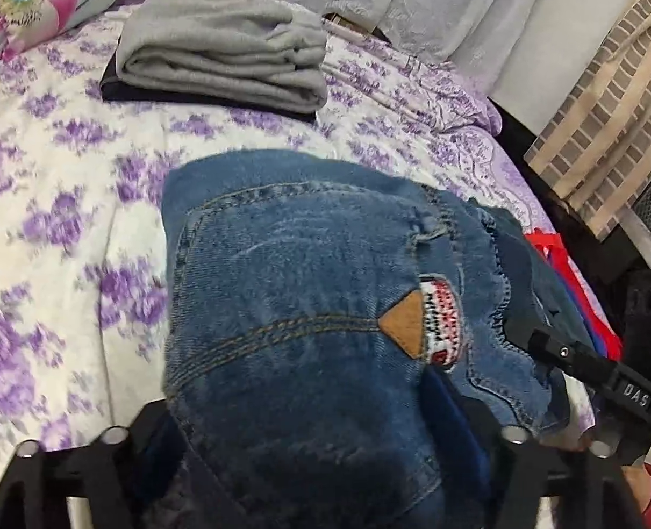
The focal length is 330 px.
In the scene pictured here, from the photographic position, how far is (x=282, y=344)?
8.2cm

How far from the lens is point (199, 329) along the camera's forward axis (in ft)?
0.272

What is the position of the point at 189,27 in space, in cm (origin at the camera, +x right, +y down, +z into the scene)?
(-13.4, -24.5, 25.3)

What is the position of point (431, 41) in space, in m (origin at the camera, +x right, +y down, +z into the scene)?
(0.277, -0.581, 0.684)

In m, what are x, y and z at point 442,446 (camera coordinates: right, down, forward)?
(0.034, 0.051, 0.080)

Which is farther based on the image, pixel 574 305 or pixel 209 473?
pixel 574 305

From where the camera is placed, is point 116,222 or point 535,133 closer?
point 116,222

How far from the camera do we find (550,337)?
0.490 ft

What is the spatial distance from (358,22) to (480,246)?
2.373ft

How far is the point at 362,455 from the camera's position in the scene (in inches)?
2.92

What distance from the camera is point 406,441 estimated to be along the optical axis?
8.1 cm

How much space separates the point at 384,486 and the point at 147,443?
6.3 cm

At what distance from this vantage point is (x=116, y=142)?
206mm

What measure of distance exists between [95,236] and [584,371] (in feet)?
0.910

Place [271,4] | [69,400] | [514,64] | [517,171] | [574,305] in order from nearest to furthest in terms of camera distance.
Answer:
[69,400]
[271,4]
[574,305]
[517,171]
[514,64]

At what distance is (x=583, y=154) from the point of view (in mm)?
559

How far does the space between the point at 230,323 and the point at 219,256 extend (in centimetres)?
2.2

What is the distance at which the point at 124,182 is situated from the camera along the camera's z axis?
7.30 inches

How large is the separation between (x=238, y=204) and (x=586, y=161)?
2.659 ft

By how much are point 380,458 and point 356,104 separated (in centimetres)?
54.8

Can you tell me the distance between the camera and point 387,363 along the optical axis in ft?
0.306

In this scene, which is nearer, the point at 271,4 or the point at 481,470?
the point at 481,470

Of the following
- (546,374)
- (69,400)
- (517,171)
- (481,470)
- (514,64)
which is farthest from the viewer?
(514,64)
